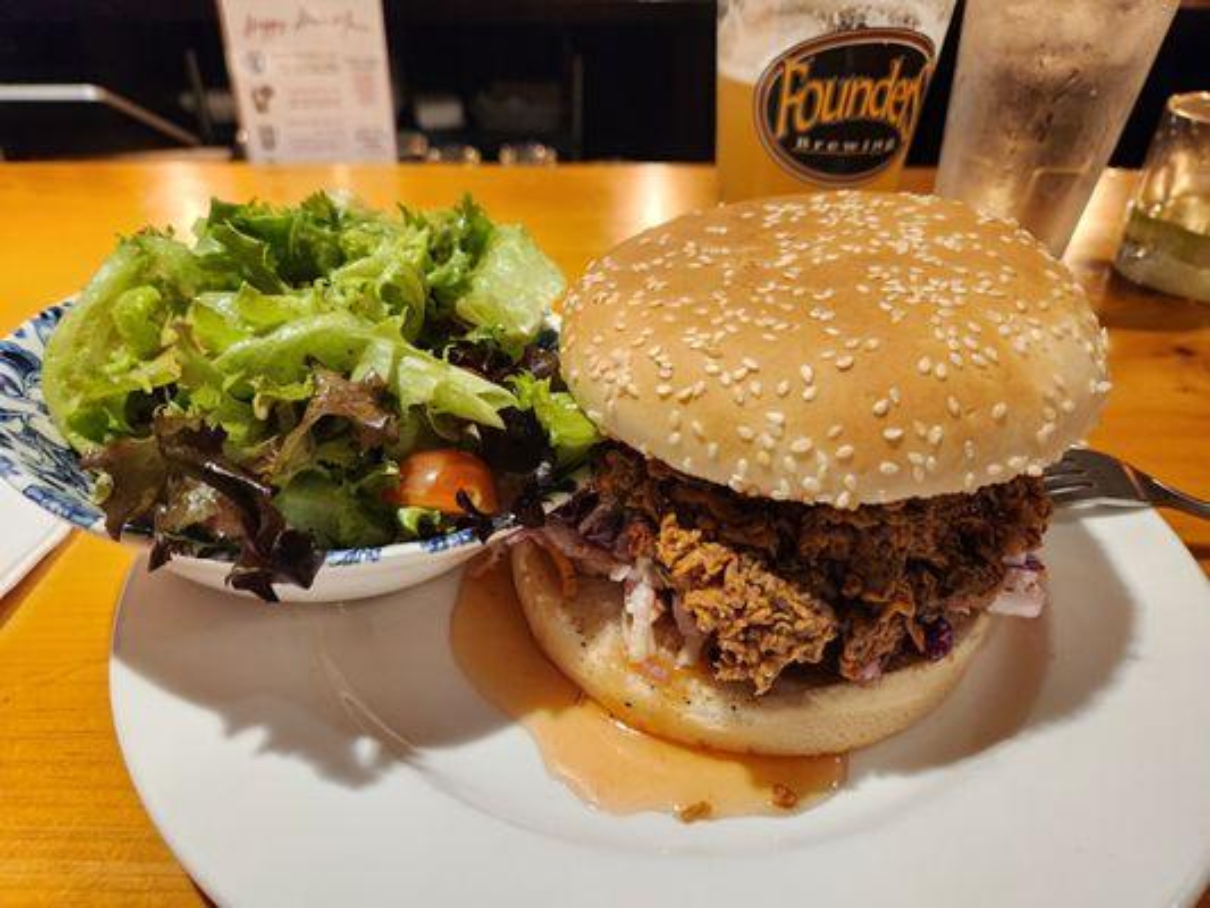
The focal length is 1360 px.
Check whether the width of the side salad is under 87 millimetres. (Y/N) N
How long is the sesame seed bun located at x=838, y=348 at its longest point? No need to be exact. Around 113 millimetres long.
